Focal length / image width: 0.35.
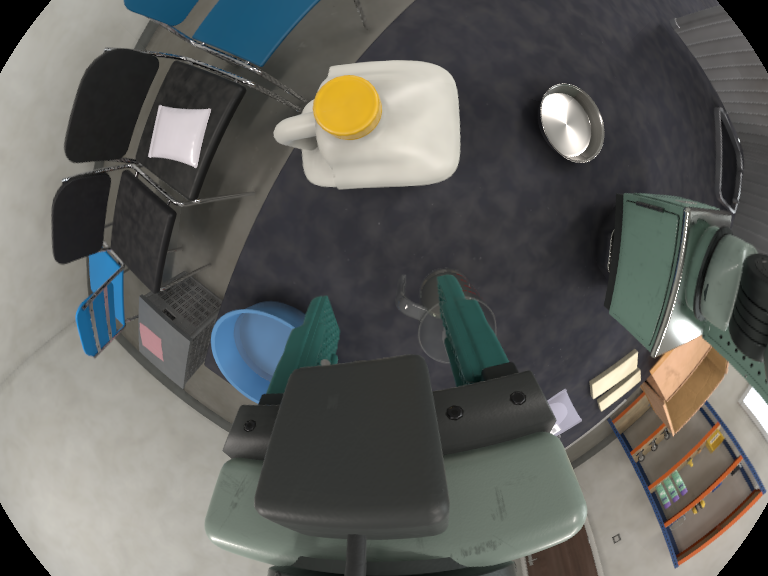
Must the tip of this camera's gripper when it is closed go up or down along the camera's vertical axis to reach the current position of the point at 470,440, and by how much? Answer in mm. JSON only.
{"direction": "down", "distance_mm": 26}

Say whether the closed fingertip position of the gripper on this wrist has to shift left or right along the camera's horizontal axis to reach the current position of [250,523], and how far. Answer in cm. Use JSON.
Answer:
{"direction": "left", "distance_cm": 3.2}

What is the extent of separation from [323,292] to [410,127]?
0.396 m

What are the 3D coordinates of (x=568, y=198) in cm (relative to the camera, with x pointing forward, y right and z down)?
(41.2, 36.1, -17.5)

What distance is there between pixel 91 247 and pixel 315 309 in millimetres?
1454

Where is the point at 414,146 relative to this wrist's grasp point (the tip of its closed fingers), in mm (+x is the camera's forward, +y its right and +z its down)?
(38, 24, -127)

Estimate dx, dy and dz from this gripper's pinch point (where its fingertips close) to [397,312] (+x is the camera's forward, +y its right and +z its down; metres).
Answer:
(0.378, 0.026, 0.039)

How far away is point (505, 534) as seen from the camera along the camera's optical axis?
3.2 centimetres

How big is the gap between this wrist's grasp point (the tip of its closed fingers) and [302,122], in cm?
17.0

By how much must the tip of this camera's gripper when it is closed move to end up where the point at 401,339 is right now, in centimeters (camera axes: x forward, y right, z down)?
(40.5, 3.7, 10.0)

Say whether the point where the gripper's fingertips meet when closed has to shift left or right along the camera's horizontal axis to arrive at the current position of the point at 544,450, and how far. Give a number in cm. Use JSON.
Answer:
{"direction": "right", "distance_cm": 3.6}

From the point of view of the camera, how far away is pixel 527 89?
336 mm

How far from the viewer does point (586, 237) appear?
0.438 metres

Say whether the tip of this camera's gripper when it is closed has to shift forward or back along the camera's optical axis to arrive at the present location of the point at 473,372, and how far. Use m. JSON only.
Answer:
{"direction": "back", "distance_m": 0.073}

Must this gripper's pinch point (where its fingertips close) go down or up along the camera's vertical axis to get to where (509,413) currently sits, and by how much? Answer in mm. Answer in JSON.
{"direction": "down", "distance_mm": 22}

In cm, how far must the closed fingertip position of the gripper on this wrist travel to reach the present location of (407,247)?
33.5

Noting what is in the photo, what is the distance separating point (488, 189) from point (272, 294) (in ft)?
1.578

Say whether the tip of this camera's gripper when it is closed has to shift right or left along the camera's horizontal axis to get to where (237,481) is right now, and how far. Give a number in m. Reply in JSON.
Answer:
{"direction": "left", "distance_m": 0.040}

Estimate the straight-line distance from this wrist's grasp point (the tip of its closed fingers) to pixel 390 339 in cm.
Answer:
41.9

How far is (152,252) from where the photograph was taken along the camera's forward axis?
810 millimetres
